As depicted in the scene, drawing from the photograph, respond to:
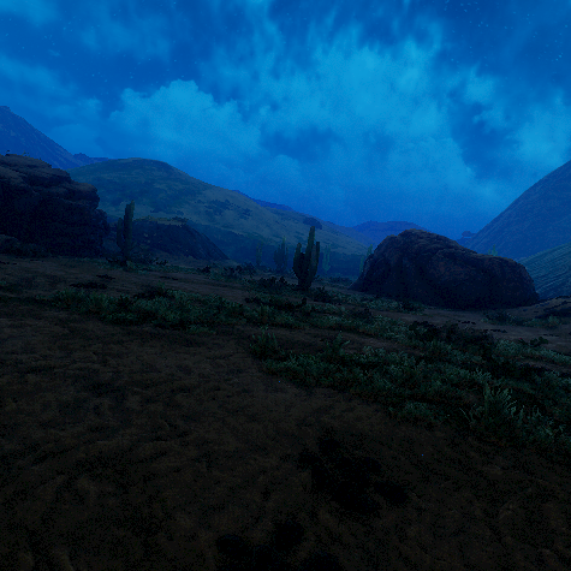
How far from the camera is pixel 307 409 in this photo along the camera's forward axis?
146 inches

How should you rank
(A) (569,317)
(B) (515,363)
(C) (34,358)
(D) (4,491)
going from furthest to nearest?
(A) (569,317)
(B) (515,363)
(C) (34,358)
(D) (4,491)

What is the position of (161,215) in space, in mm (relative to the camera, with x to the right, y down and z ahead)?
(-19927, -11186, 65414)

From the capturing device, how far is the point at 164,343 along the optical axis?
5642 mm

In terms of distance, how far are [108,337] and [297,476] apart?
4082 mm

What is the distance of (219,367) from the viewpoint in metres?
4.84

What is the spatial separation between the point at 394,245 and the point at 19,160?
22811 millimetres

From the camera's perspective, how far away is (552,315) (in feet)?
50.6

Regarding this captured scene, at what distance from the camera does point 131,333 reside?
599 cm

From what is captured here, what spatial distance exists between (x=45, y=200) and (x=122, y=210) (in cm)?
4667

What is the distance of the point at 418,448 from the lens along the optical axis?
3.10 m

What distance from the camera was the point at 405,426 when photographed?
3586 mm

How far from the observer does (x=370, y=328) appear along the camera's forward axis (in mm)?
9157

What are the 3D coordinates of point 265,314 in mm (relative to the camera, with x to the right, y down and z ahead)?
(-416, 642, 8360)

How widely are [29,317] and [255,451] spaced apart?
4964 millimetres

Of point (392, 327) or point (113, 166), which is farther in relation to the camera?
point (113, 166)

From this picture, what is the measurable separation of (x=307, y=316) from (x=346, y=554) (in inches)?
325

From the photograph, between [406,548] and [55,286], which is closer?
[406,548]

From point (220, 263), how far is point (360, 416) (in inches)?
1325

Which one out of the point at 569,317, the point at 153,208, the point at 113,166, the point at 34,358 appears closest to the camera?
the point at 34,358

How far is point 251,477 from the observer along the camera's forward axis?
246 cm

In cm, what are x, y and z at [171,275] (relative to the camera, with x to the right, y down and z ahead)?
(-473, -36, 1667)
